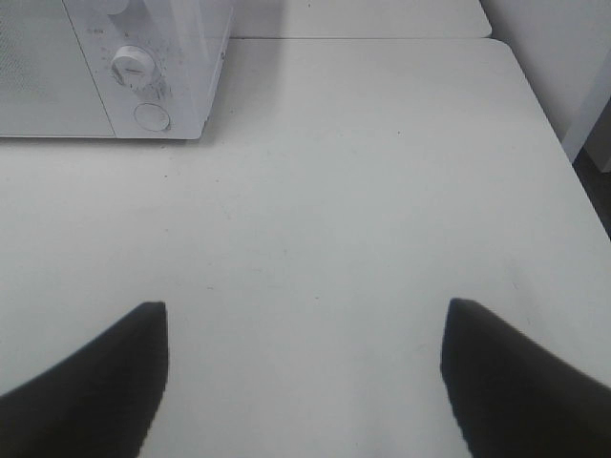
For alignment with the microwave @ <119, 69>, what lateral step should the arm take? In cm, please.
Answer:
Left: 16.1 cm.
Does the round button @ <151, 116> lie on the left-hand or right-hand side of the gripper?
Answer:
Left.
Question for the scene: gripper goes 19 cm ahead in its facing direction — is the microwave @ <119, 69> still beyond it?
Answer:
Yes.
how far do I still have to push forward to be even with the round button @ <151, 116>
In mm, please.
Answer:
398 mm.
